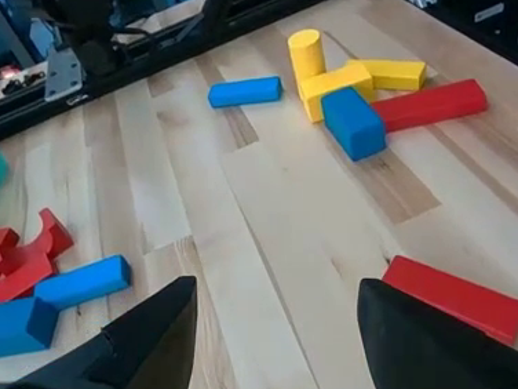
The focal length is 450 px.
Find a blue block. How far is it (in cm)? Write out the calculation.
Pixel: (354, 124)
Opposite edges: (335, 136), (372, 110)
Span in pixels = sqrt((372 - 335)^2 + (136 - 110)^2) = 45 px
Physical span: about 3.5 cm
Distance = focal length * physical span / span in pixels = 450 * 3.5 / 45 = 35.0 cm
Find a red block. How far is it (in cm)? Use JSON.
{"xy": [489, 311], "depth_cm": 24.3}
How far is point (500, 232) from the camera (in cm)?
28.8
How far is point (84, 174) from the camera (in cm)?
46.4
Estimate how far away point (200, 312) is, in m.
0.313
